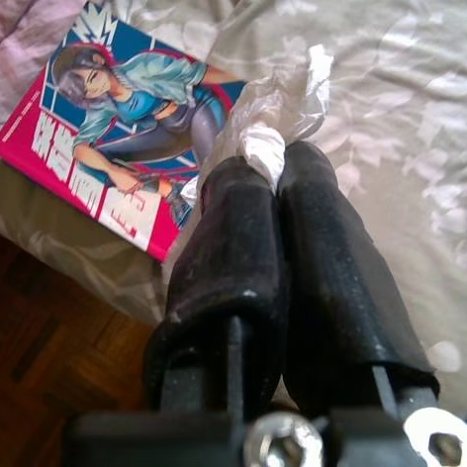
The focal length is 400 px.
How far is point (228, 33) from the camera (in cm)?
33.3
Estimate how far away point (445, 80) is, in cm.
32.4
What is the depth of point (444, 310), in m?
0.282
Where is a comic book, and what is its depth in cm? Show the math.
Position in the image: (119, 120)
Endpoints: (74, 205), (170, 47)
Span in the image = √((170 - 74)² + (205 - 47)²) = 185 px
Physical span ≈ 14.6 cm
Depth = focal length · physical span / span in the image = 400 · 14.6 / 185 = 31.6 cm
